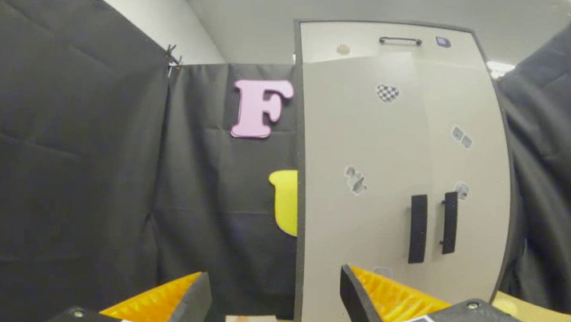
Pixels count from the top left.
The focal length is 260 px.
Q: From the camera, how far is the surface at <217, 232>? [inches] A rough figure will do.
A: Around 36 inches.
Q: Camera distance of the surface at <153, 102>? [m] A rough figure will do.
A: The surface at <153, 102> sits about 0.98 meters away.
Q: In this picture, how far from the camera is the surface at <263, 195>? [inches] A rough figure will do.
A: That's 38 inches.
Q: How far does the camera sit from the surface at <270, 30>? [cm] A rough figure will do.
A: 199 centimeters.
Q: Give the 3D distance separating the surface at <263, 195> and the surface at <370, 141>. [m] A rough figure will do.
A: My estimate is 0.61 meters.
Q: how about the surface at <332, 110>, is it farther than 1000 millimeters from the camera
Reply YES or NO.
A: NO
